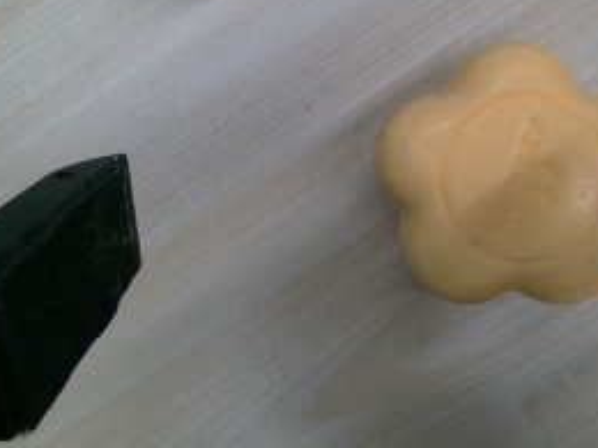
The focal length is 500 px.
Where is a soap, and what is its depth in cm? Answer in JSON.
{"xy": [511, 155], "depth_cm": 11.2}
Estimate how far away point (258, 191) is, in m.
0.148
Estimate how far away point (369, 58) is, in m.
0.149
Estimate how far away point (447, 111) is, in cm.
11.5
